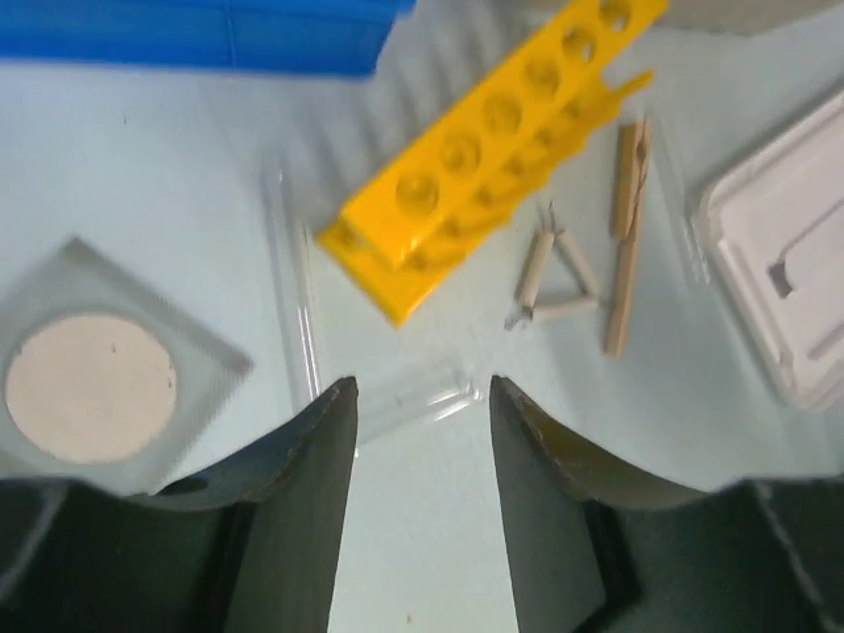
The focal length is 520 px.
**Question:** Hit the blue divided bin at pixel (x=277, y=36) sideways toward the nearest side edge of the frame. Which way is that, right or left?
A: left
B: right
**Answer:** A

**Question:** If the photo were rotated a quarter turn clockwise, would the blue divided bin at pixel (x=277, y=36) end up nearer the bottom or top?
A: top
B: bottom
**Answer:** A

